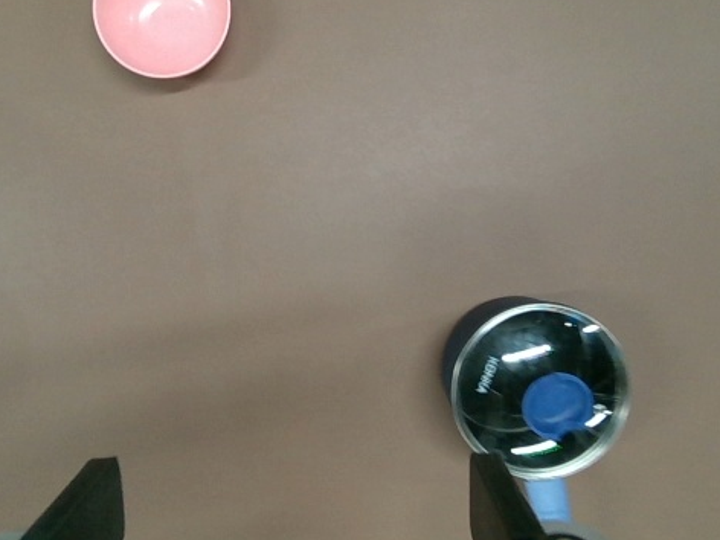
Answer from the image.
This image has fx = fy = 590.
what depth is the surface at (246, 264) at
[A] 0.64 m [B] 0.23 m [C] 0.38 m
A
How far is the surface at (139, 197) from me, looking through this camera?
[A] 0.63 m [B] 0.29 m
A
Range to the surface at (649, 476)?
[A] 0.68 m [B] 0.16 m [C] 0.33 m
A
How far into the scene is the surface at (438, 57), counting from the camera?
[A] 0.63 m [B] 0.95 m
A
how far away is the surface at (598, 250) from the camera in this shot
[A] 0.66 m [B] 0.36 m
A
